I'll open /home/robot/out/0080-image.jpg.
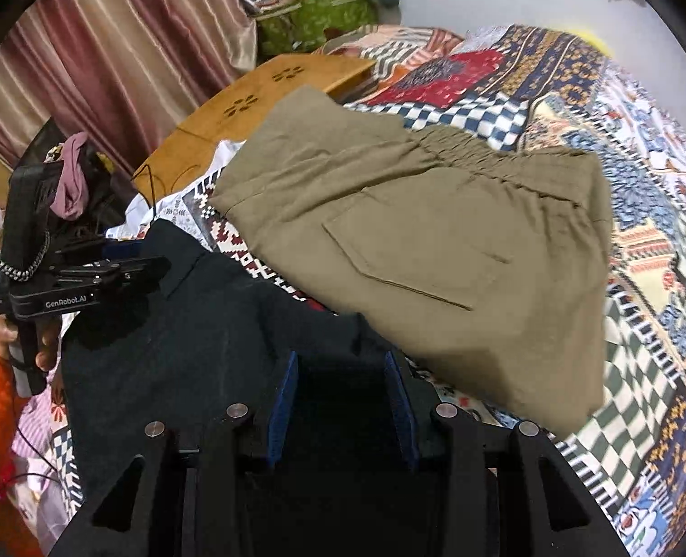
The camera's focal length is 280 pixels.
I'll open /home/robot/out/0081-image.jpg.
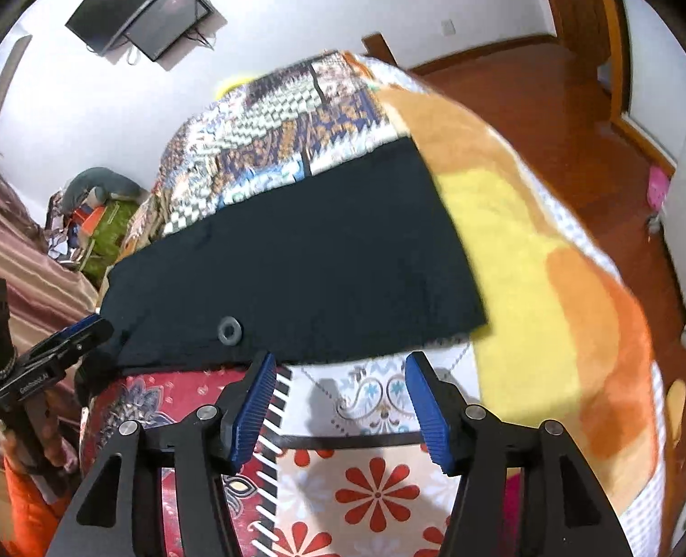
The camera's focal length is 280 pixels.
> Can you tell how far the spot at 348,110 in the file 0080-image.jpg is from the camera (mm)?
The spot at 348,110 in the file 0080-image.jpg sits about 259mm away.
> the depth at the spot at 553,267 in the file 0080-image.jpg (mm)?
Roughly 117mm.
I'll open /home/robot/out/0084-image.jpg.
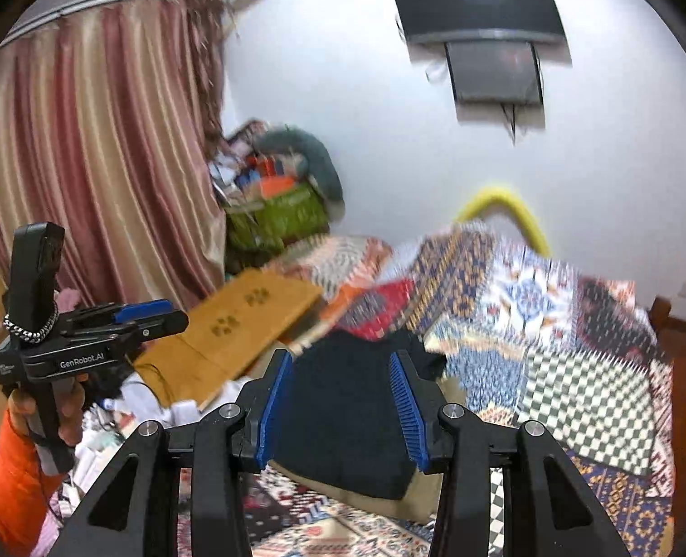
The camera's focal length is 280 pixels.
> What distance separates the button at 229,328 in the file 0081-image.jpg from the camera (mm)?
Maybe 162mm.
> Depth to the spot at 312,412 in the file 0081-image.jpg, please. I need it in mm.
The camera is 128mm from the spot at 312,412 in the file 0081-image.jpg.
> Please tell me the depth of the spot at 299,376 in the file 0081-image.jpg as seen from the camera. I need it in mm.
The camera is 146mm from the spot at 299,376 in the file 0081-image.jpg.
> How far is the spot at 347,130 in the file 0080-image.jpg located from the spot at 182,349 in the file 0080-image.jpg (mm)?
About 230mm, straight-line.
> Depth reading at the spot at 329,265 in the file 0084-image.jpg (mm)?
The depth is 928mm.
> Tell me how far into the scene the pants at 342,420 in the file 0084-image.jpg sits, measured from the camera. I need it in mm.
Approximately 298mm.
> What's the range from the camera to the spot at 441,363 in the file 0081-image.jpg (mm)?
Somewhere near 133mm.
